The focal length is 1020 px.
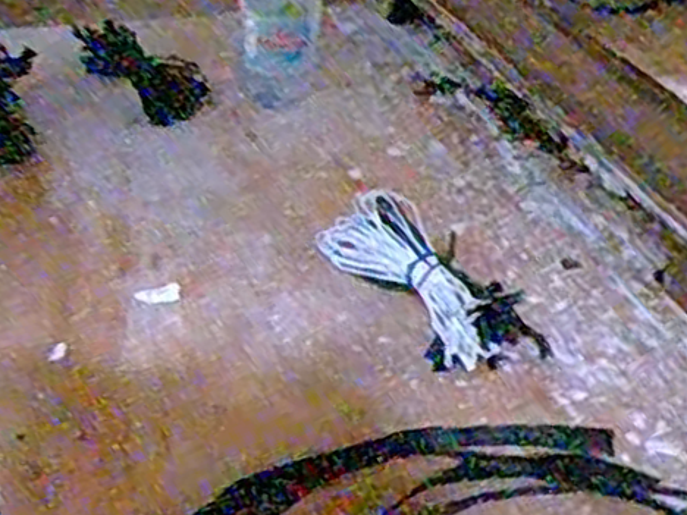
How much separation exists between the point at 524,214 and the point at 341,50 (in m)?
0.25

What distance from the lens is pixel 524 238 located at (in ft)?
2.45

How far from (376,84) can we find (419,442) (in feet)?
1.53

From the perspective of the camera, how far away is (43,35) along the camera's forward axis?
829mm

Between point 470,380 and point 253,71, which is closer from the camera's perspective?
point 470,380

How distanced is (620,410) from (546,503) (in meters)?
0.10

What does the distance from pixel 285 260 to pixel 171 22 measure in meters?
0.27

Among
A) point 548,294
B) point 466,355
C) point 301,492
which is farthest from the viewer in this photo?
point 548,294

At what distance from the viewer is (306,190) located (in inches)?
30.76

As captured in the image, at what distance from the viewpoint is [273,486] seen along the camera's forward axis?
1.695ft

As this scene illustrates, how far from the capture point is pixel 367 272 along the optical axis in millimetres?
646

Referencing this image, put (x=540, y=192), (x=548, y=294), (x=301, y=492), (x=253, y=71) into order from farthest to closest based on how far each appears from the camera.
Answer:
(x=253, y=71) > (x=540, y=192) > (x=548, y=294) > (x=301, y=492)

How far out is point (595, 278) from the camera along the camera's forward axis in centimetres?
71.1

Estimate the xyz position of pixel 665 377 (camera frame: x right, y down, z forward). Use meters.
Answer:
(0.200, 0.075, 0.636)

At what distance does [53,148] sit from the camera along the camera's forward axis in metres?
0.77

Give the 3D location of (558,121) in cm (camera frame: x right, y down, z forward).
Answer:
(17.2, -10.9, 81.7)

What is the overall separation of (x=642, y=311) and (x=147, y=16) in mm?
451

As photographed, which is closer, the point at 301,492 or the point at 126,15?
the point at 301,492

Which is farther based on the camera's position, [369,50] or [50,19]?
[369,50]

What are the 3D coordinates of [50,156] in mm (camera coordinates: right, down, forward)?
(-221, -76, 762)

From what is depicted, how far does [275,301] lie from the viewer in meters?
0.65

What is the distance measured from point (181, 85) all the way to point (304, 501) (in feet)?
1.41

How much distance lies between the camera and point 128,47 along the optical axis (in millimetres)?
850
